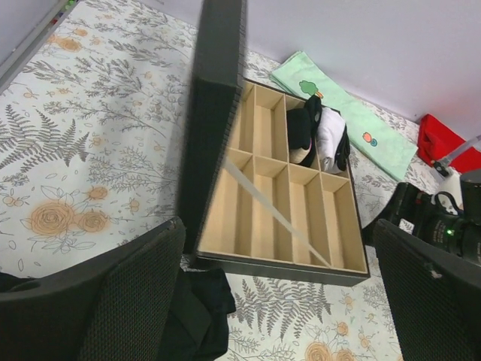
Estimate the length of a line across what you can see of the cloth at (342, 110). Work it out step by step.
True size ≈ 35.8 cm
Edge pixels: (284, 63), (408, 164)
Apparent size = √((408 - 284)² + (164 - 63)²) = 160 px
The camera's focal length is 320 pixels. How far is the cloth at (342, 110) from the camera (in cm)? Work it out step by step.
Distance from the camera = focal length · true size / apparent size = 320 · 35.8 / 160 = 71.6 cm
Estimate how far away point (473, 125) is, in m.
0.906
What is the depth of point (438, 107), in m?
0.856
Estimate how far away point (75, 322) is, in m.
0.072
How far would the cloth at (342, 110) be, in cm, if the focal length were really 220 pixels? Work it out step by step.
Distance from the camera = focal length · true size / apparent size = 220 · 35.8 / 160 = 49.2 cm
